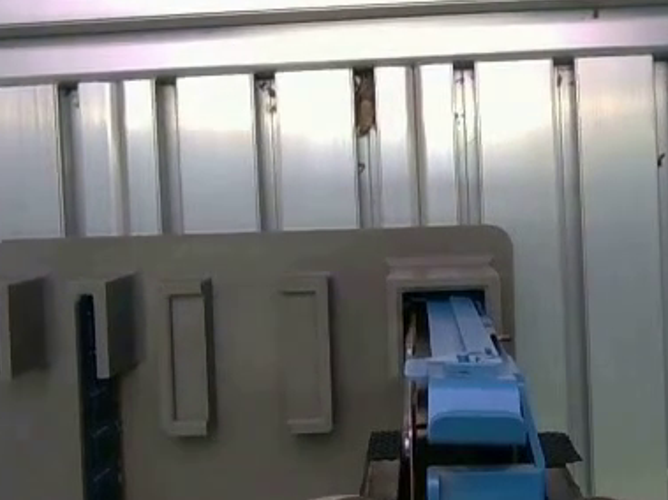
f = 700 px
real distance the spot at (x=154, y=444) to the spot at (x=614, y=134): 21.9 centimetres
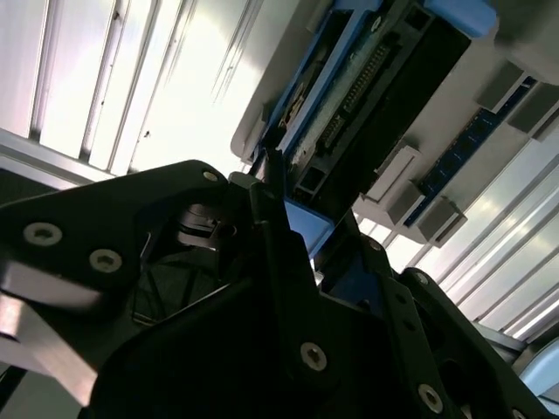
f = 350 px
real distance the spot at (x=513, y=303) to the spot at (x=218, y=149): 35.6 centimetres
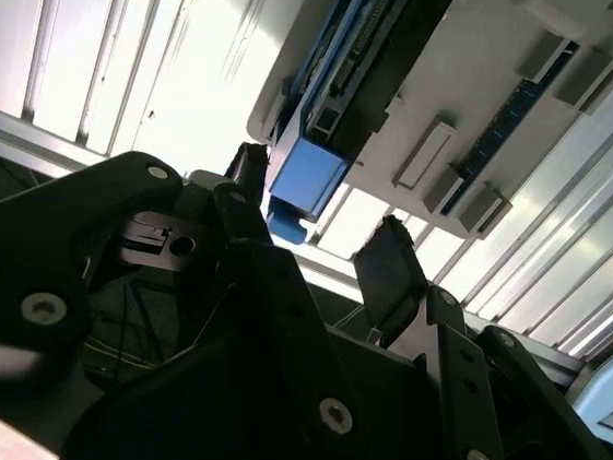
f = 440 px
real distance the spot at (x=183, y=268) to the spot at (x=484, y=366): 7.2 centimetres
